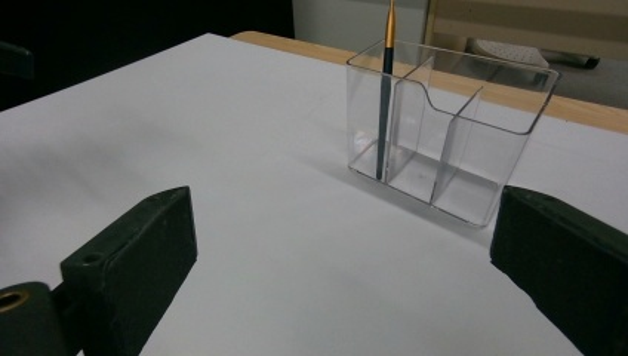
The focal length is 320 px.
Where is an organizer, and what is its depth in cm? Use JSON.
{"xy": [439, 94], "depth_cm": 25.7}
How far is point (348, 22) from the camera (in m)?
1.538
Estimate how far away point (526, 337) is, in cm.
18.0
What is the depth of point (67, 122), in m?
0.405
